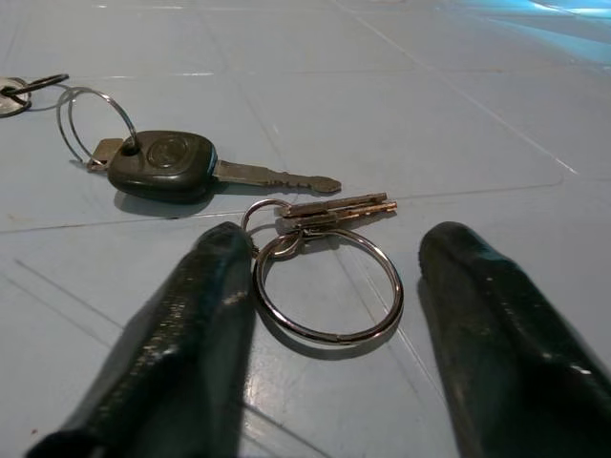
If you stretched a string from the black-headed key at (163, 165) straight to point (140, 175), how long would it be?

It comes to 8 mm.

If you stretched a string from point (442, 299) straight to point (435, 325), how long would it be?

It comes to 15 mm.

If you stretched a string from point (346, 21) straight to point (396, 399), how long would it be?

It comes to 315 mm.

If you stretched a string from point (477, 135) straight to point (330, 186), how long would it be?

It comes to 94 mm.

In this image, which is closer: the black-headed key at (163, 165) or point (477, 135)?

The black-headed key at (163, 165) is closer to the camera.

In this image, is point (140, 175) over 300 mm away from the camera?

Nope

